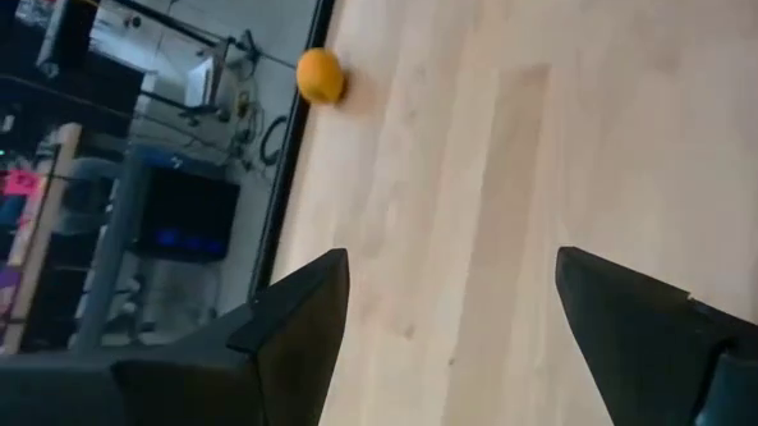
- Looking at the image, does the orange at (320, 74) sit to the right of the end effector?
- No.
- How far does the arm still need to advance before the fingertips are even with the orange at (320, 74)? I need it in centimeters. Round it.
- Roughly 42 cm ahead of the tips.
